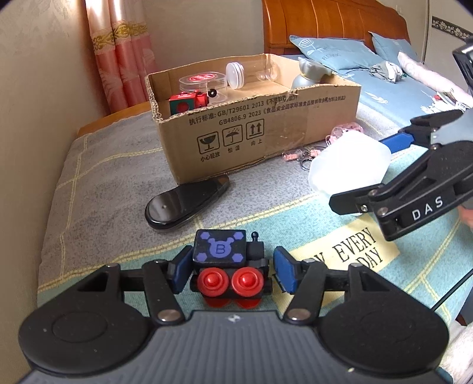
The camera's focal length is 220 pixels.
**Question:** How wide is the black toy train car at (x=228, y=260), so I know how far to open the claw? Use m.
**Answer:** 0.047 metres

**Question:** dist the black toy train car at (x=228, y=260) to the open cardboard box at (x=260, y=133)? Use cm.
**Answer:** 13.5 centimetres

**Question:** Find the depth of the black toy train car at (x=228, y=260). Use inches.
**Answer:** 5.1 inches

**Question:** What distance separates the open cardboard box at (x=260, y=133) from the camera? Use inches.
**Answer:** 8.4 inches

